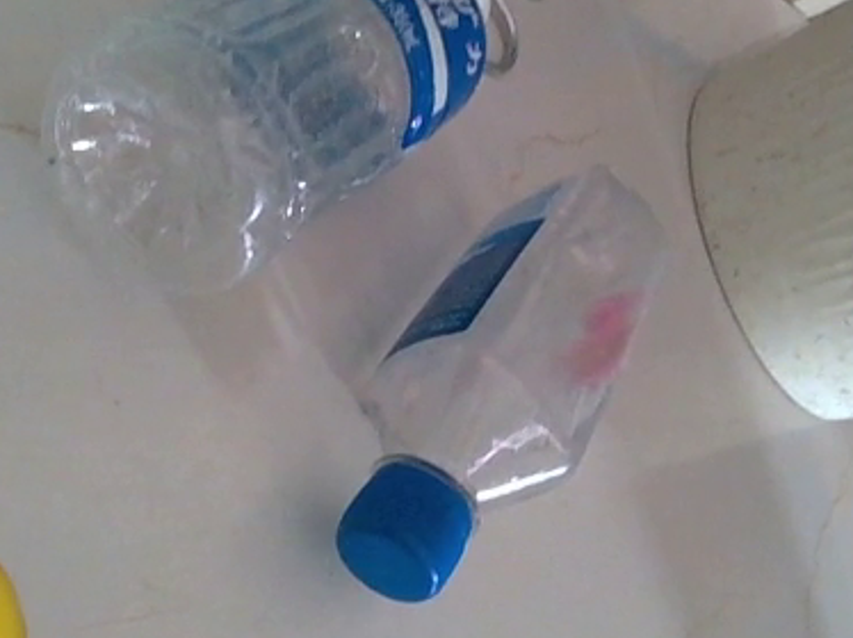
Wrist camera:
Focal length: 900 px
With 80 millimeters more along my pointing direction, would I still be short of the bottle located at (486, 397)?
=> yes
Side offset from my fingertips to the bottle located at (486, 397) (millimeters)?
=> Just about 7 millimeters right.
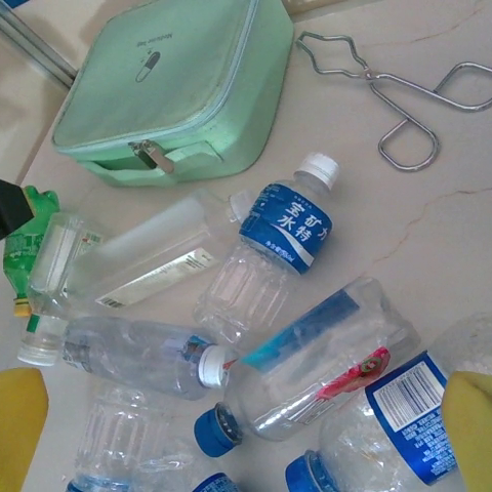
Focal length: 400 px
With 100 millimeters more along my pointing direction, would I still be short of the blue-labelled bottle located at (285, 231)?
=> yes
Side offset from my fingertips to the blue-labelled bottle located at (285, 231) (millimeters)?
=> Just about 30 millimeters right.
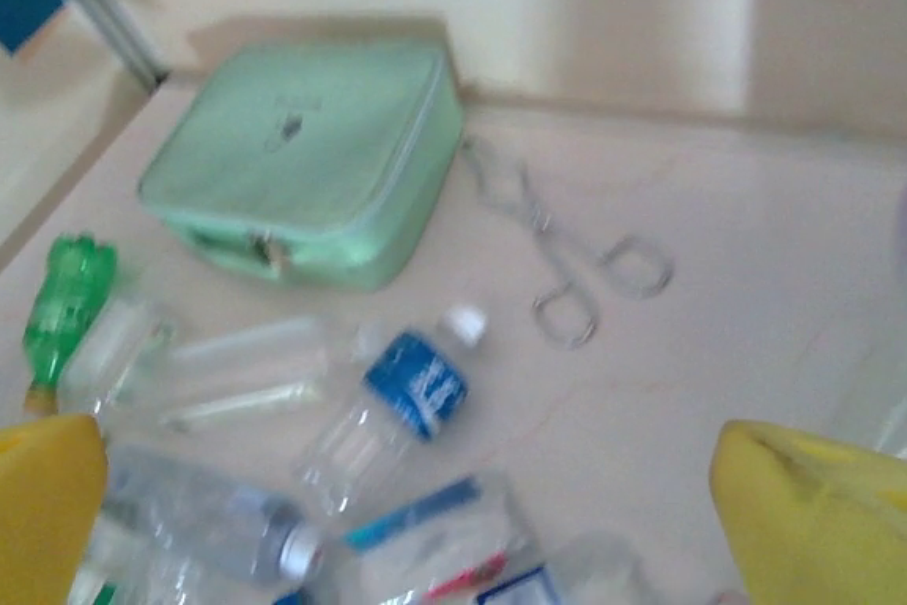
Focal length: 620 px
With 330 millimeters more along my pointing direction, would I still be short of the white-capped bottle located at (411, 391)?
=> no
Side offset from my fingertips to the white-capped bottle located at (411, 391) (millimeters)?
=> Just about 4 millimeters right.
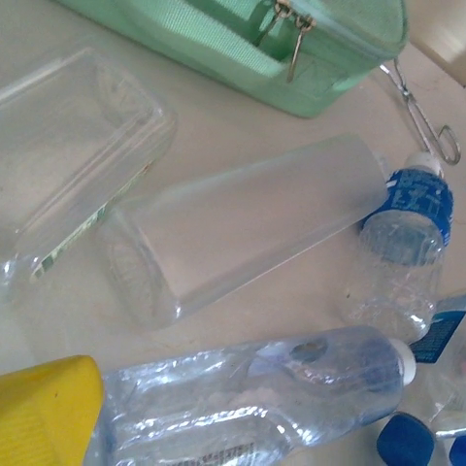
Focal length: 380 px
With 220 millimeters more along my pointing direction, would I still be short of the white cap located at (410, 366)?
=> no
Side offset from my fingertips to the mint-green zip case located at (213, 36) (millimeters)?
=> Just about 43 millimeters left.
